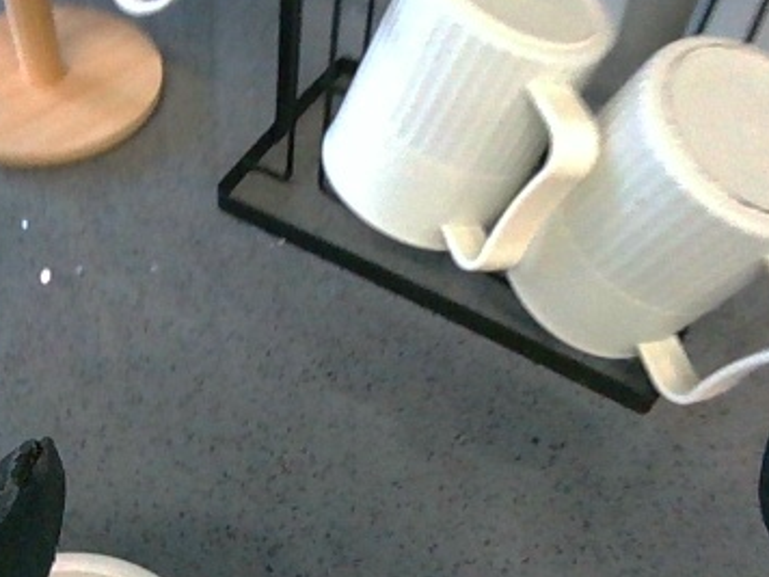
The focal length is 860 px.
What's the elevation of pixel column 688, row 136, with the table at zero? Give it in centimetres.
15.2 cm.
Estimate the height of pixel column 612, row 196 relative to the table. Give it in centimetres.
12.8 cm.
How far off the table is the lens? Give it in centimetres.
32.0 cm.
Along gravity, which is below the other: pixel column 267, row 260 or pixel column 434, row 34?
Pixel column 267, row 260.
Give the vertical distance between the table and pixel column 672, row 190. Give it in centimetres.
14.4 cm.
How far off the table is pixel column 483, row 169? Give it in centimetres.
10.7 cm.
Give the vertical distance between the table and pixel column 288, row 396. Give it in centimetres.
0.0 cm.
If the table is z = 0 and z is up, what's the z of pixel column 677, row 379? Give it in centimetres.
6.0 cm.
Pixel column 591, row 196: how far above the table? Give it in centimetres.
12.2 cm.
